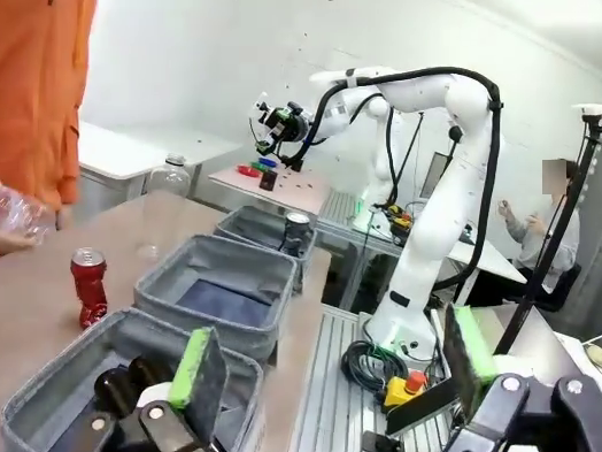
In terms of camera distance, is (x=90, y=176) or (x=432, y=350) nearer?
(x=432, y=350)

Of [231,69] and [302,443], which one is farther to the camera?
[231,69]

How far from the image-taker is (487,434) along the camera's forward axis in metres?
0.08

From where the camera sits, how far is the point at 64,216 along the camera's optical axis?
866 millimetres

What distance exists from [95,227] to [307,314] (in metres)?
0.53

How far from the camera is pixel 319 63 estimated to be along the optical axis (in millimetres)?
3426

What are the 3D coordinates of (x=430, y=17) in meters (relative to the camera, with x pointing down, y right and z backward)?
(-1.799, 1.109, -3.170)

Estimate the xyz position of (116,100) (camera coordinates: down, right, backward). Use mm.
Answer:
(-754, -1125, -2283)

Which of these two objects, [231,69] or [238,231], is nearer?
[238,231]

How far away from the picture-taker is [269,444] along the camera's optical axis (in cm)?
49.2

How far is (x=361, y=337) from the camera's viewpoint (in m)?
1.10

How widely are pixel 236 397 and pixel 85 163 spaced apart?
1.09m

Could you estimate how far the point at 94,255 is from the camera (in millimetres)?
557

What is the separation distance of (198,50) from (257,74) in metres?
0.63

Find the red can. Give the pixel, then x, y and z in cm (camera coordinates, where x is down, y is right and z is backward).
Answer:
[89,284], at (8.5, -30.7, -54.6)

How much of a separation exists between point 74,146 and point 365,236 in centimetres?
154.6

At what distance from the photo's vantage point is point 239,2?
10.943ft

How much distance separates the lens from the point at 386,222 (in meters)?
2.16

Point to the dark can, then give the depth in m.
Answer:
[298, 232], 1.016 m
